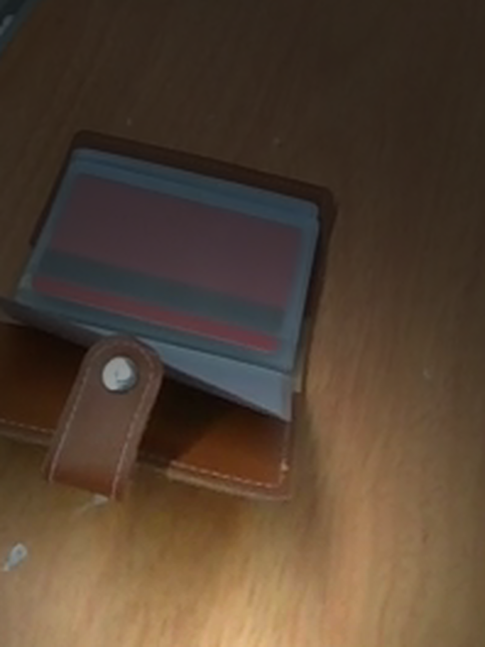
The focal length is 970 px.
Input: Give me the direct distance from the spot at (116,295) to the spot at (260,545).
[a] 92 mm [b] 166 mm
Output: a
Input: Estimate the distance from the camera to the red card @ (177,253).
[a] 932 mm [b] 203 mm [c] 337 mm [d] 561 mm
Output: c
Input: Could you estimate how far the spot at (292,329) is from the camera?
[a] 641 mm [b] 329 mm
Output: b
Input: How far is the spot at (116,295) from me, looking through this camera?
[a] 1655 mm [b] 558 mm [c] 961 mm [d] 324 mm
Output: d
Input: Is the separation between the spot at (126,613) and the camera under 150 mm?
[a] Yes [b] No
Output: b
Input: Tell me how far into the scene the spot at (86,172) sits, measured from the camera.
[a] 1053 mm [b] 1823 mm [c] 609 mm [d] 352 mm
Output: d
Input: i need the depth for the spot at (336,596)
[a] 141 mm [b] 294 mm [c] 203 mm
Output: b
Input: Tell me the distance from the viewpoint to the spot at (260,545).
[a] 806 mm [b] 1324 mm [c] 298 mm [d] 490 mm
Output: c
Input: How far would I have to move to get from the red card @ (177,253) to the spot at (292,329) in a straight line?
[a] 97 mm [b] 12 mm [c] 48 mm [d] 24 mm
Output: c
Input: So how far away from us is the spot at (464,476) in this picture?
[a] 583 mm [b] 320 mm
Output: b
